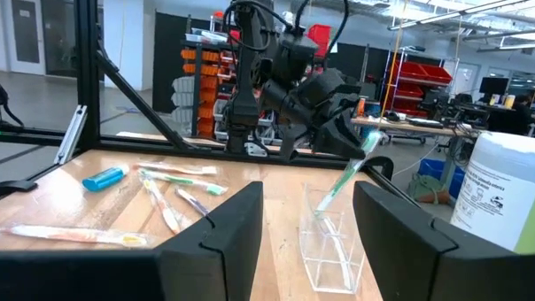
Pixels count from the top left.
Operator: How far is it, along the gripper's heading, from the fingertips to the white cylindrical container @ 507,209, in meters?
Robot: That'd be 0.138 m.
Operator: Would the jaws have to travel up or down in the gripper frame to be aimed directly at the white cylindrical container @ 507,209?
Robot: Move down.
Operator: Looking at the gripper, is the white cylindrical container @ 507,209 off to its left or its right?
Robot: It's right for the white cylindrical container @ 507,209.
